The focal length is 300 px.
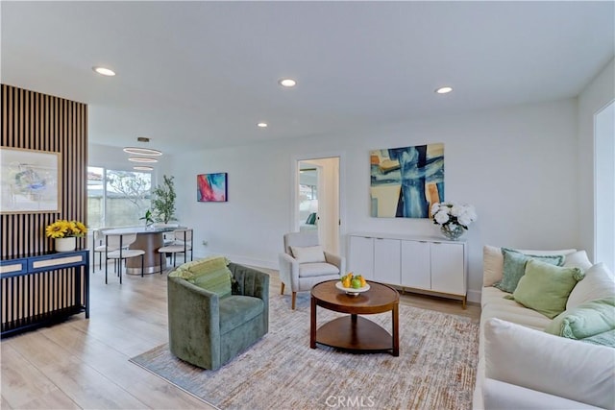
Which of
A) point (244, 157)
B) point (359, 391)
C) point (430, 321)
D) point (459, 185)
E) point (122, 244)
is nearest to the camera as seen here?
point (359, 391)

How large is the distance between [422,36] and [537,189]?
2674 millimetres

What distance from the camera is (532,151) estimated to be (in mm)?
3586

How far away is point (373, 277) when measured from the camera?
4297 mm

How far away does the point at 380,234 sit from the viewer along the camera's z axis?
14.4 ft

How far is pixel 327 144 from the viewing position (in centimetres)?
510

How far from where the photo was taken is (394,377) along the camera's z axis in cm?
225

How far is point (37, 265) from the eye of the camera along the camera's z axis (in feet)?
9.68

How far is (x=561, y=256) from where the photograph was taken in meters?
2.79

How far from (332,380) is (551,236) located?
3.14 metres

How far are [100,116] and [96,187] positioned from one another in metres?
2.78

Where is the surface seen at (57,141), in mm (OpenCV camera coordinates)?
(-2820, -714, 3338)

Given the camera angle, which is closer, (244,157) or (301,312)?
(301,312)

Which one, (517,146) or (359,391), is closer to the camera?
(359,391)

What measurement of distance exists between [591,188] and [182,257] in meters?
6.94

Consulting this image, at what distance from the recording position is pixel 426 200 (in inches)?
165

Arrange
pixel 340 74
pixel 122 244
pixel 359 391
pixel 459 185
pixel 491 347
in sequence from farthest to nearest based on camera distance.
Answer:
1. pixel 122 244
2. pixel 459 185
3. pixel 340 74
4. pixel 359 391
5. pixel 491 347

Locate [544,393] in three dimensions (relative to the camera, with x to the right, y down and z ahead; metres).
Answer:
(0.86, 0.69, 1.08)

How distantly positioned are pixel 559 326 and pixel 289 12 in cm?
217

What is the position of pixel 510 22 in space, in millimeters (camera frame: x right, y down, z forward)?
(1294, -1163, 1887)

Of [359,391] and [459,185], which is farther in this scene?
[459,185]

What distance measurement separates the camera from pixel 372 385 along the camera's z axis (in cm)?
215

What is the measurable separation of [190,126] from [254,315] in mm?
3200
